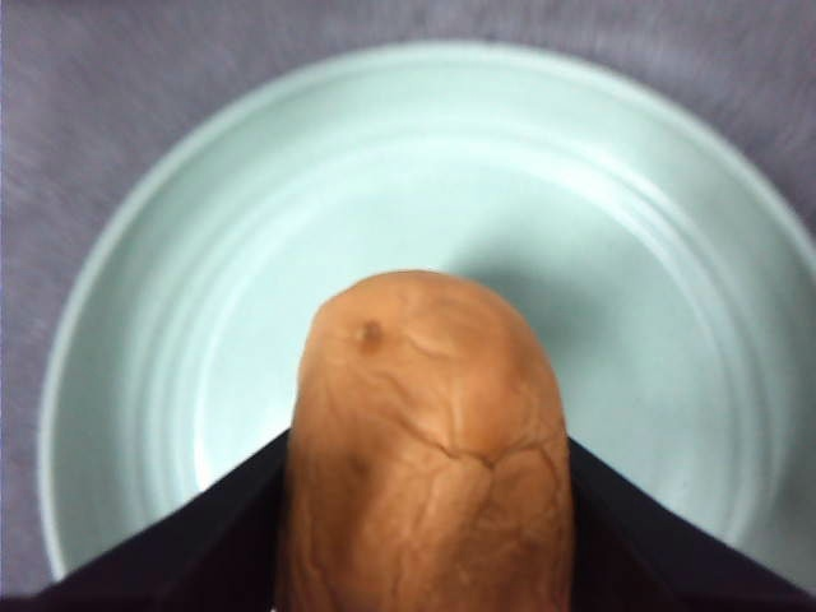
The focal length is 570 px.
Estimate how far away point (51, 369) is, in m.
0.15
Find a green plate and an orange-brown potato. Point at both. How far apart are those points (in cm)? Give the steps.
Green plate: pixel (528, 172), depth ≈ 16.1 cm
Orange-brown potato: pixel (429, 497), depth ≈ 7.6 cm
Difference across the image ≈ 6.9 cm
Depth difference = 16.1 - 7.6 = 8.5 cm
Total distance = √(difference across the image² + depth difference²) = √(6.9² + 8.5²) = 10.9 cm
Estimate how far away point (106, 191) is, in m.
0.19
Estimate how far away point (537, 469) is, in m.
0.08
